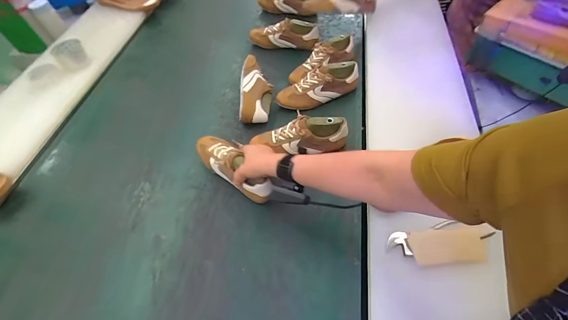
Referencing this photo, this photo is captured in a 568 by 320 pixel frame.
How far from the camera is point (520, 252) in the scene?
0.256 m

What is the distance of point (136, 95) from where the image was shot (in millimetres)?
1036

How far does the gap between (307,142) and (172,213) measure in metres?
0.351

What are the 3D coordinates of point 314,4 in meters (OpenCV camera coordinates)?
(0.102, -0.518, 0.952)

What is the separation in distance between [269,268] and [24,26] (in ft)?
4.622

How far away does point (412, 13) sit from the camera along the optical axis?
1093mm

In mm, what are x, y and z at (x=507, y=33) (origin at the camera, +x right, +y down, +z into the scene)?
(578, -327, 737)

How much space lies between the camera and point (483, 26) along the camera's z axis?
765 millimetres

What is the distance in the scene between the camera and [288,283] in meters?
0.587

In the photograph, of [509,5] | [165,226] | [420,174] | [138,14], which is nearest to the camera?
[420,174]

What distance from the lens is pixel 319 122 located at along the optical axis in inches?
26.26

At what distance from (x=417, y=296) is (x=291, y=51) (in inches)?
32.62

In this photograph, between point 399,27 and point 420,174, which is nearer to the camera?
point 420,174

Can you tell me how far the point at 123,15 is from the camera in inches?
43.01

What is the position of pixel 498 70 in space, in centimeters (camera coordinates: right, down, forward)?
(62.1, -26.0, 82.5)

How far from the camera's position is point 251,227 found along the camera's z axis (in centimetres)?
60.9

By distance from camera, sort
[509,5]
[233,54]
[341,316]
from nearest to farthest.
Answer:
[341,316] < [509,5] < [233,54]

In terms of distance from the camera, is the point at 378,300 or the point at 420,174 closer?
the point at 420,174

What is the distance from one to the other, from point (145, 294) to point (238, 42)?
82.5cm

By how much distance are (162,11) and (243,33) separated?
0.416m

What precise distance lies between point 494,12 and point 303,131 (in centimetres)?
58.4

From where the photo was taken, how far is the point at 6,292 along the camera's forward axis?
635 mm

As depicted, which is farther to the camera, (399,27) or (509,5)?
(399,27)
